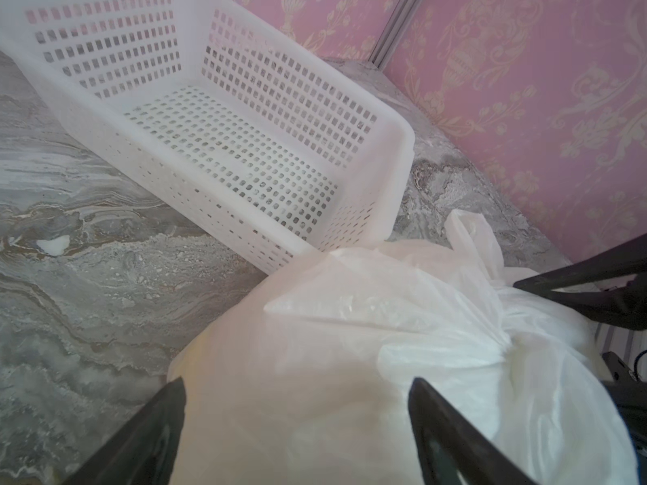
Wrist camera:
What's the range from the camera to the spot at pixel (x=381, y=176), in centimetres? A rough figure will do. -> 29
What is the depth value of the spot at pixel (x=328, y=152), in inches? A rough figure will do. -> 15
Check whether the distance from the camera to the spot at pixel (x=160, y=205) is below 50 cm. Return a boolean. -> True
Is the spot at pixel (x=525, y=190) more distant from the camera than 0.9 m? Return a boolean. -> False
